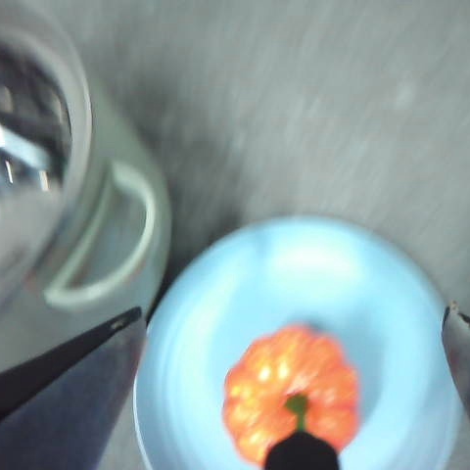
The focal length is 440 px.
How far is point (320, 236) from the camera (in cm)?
31.3
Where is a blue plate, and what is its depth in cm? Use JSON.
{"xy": [322, 273], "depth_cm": 31.7}
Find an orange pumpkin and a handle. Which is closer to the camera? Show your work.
Orange pumpkin: at (292, 382), depth ≈ 23.7 cm
Handle: at (64, 298), depth ≈ 20.5 cm
Compare the depths: 20.5 < 23.7
Answer: handle
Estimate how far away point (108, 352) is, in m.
0.105
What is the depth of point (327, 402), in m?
0.234
